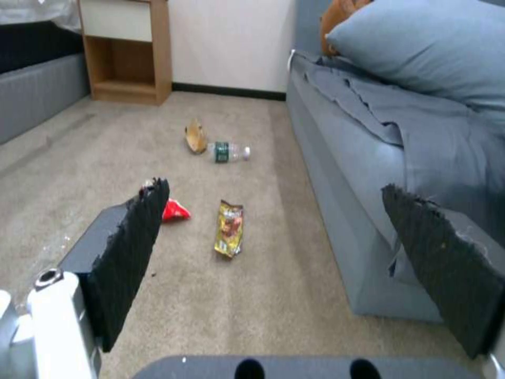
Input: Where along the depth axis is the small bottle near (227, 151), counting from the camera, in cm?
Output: That's 106.9 centimeters.
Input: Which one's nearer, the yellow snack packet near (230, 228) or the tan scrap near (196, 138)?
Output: The yellow snack packet is closer to the camera.
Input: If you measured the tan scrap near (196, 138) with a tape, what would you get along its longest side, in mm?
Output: Approximately 145 millimeters.
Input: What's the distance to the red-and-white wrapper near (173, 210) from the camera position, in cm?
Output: 75.7 centimeters from the camera.
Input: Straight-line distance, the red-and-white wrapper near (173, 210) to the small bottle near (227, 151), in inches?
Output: 14.8 inches or so.
